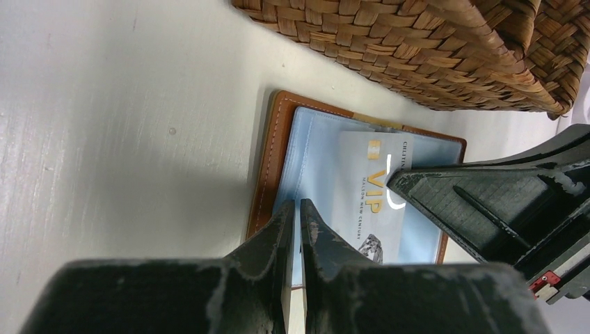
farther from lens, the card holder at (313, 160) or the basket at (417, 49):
the card holder
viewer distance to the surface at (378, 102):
190 millimetres
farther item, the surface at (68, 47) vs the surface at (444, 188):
the surface at (444, 188)
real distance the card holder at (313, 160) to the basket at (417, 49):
70 millimetres
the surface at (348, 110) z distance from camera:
171 millimetres
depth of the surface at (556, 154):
166 millimetres
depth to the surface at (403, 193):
182 millimetres
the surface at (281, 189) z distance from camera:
148 millimetres
